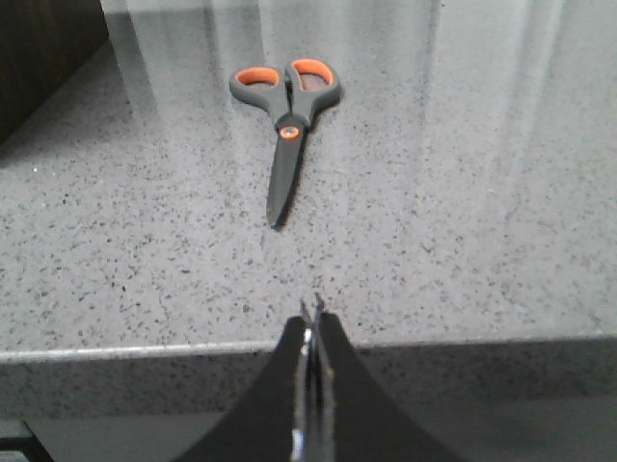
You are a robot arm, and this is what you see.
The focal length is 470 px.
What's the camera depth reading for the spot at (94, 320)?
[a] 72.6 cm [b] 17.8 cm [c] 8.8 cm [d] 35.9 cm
b
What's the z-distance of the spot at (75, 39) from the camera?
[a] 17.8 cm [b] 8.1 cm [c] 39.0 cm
c
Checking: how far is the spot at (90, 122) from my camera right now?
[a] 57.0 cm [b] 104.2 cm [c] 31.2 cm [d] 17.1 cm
c
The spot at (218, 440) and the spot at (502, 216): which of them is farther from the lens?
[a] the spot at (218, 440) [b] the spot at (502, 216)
b
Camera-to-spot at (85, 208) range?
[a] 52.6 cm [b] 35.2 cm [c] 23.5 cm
c
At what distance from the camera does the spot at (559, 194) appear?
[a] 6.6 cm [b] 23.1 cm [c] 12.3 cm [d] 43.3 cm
b
